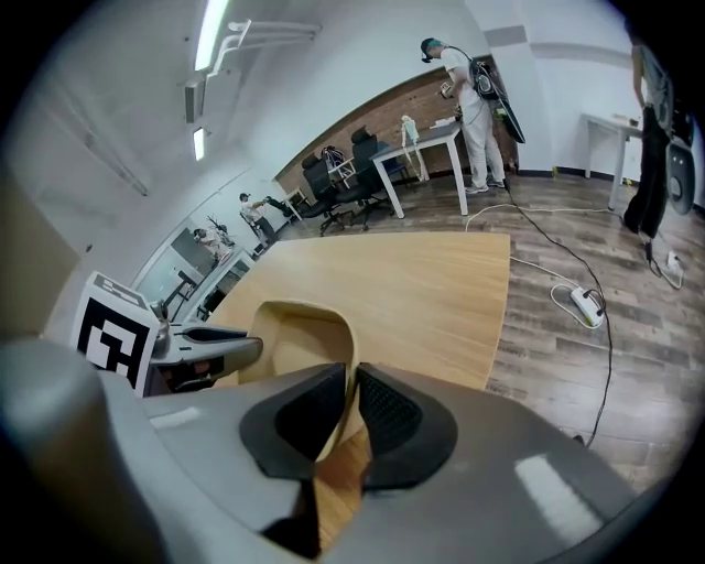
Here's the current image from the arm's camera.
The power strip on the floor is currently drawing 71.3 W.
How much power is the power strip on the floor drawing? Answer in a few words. 71.3 W
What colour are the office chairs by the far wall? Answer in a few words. Black
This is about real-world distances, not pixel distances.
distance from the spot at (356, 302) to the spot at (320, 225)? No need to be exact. around 10 ft
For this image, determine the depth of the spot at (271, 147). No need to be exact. around 10 ft
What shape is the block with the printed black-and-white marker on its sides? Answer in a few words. A cube
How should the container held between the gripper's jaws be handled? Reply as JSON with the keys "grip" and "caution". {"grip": "Pinch the rim firmly but gently between the two jaws", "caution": "Keep it level and avoid squeezing hard enough to bend the wall"}
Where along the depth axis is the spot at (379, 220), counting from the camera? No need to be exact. around 6 ft
